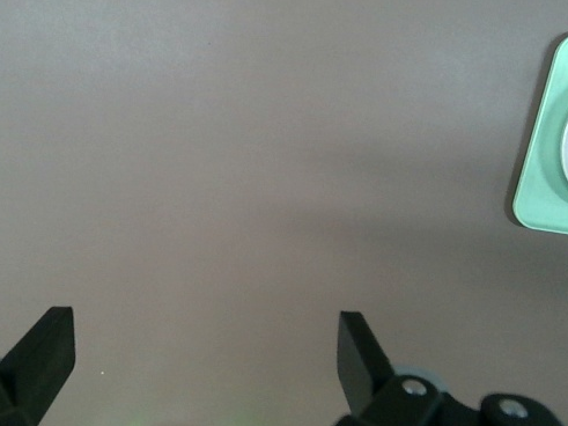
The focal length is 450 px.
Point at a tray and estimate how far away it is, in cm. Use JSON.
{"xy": [546, 203], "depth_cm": 60.8}
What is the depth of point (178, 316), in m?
0.657
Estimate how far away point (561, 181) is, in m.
0.599
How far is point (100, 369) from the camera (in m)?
0.676
